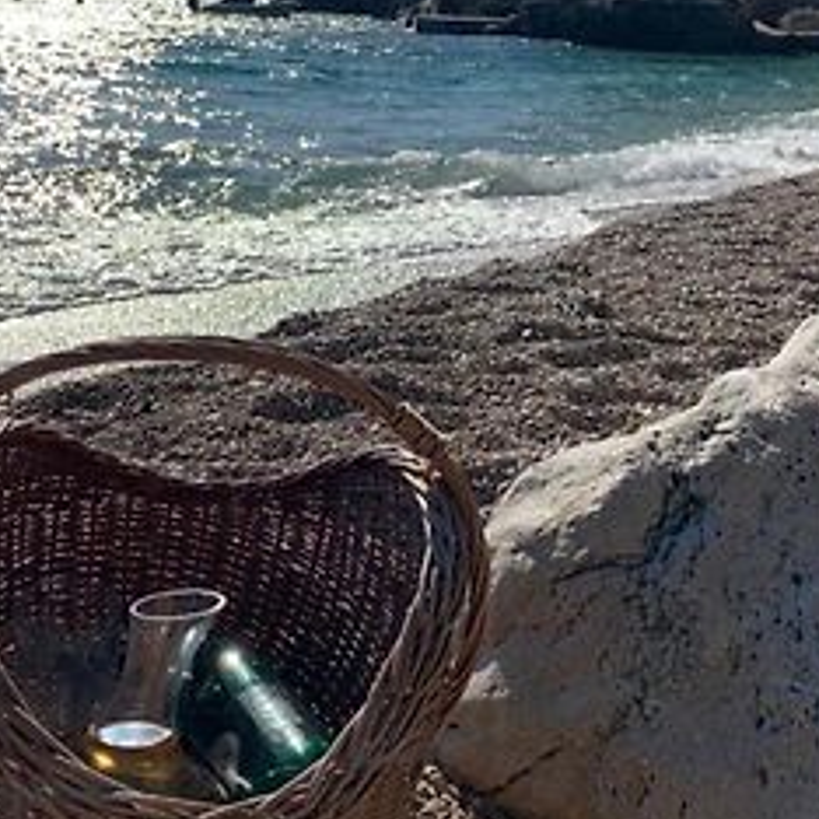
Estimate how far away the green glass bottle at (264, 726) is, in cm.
241.0
